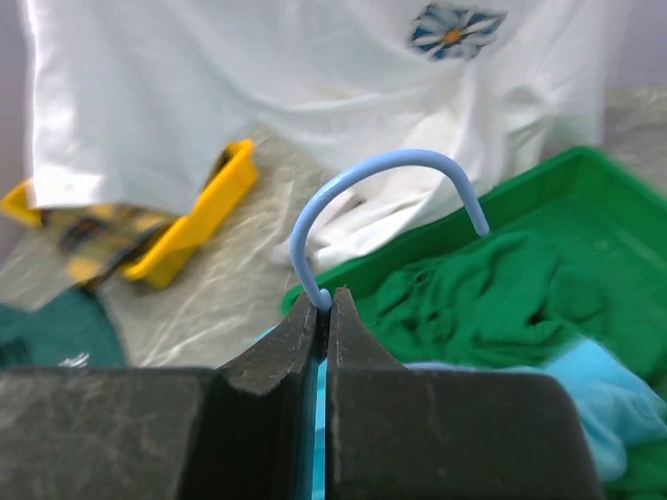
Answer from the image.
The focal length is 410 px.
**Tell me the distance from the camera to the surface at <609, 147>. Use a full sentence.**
Along the camera's viewing axis, the surface at <609, 147> is 50.4 cm out.

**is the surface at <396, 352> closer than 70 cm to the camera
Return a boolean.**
true

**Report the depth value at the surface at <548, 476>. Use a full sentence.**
The estimated depth of the surface at <548, 476> from the camera is 2.9 cm.

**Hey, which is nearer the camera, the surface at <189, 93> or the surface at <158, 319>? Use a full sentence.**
Comparing the surface at <189, 93> with the surface at <158, 319>, the nearer to the camera is the surface at <189, 93>.

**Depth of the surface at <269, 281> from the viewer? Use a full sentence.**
The estimated depth of the surface at <269, 281> from the camera is 50.5 cm.

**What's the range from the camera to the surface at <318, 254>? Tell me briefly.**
The camera depth at the surface at <318, 254> is 42.5 cm.

